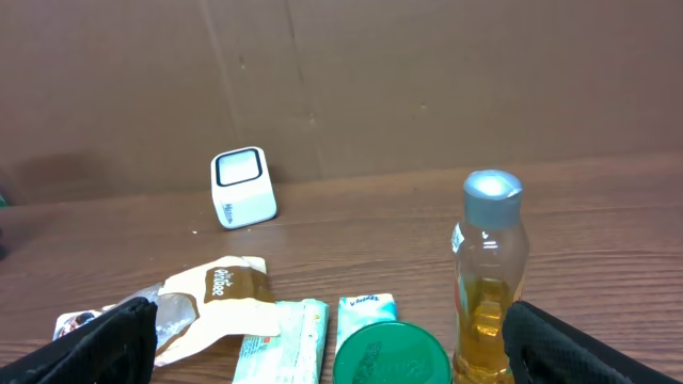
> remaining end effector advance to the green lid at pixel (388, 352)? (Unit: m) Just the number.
0.069
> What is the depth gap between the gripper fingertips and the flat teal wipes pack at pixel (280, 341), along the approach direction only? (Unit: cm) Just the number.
13.7
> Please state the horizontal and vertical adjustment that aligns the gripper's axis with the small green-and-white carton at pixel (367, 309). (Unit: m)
right 0.024, then down 0.150
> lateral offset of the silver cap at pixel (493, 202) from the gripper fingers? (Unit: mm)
right 84
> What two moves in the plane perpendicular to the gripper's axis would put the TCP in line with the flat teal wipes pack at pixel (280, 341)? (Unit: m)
left 0.050, then down 0.164
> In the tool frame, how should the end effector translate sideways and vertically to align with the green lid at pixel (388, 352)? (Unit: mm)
right 28, then down 95
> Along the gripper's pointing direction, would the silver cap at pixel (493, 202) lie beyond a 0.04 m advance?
yep
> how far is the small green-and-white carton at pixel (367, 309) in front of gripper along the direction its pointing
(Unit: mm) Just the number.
160
